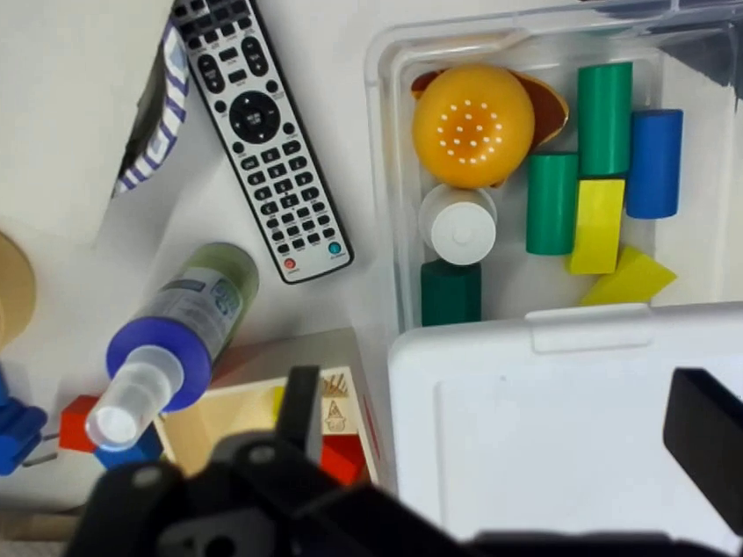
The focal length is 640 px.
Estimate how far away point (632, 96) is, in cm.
38.5
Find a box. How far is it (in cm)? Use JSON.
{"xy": [727, 55], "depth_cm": 37.6}
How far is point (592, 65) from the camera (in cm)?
38.0
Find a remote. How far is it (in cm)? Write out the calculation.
Location: (231, 58)
Endpoints: (225, 148), (299, 118)
Apparent span = √((299 - 225)² + (148 - 118)²) = 80 px
Physical span ≈ 4.8 cm
Depth = focal length × physical span / apparent span = 640 × 4.8 / 80 = 38.4 cm
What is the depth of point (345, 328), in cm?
44.5
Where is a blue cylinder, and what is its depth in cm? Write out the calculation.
Location: (657, 124)
Endpoints: (650, 219), (658, 110)
Apparent span = √((658 - 650)² + (219 - 110)²) = 109 px
Physical span ≈ 6.2 cm
Depth = focal length × physical span / apparent span = 640 × 6.2 / 109 = 36.4 cm
